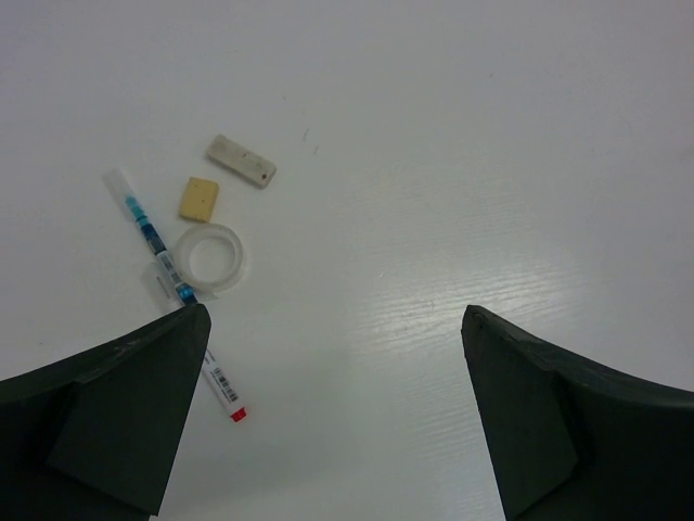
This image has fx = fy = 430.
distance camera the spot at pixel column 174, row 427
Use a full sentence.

From where the picture was taken, the spot at pixel column 174, row 427 is about 0.122 metres away.

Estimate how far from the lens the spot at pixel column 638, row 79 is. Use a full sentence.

From the look of it, the spot at pixel column 638, row 79 is 0.396 metres from the camera.

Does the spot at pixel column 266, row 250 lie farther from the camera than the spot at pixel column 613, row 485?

yes

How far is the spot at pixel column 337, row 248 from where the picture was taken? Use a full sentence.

The range from the camera to the spot at pixel column 337, row 248 is 0.339 metres.

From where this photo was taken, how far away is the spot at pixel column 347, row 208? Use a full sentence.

The spot at pixel column 347, row 208 sits 0.346 metres from the camera.

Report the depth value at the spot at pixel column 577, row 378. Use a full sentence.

Looking through the camera, the spot at pixel column 577, row 378 is about 0.082 metres away.

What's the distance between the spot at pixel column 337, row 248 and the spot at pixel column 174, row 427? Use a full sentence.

The segment joining the spot at pixel column 337, row 248 and the spot at pixel column 174, row 427 has a length of 0.229 metres.

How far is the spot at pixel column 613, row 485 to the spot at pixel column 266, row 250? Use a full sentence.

As the crow flies, the spot at pixel column 613, row 485 to the spot at pixel column 266, row 250 is 0.291 metres.

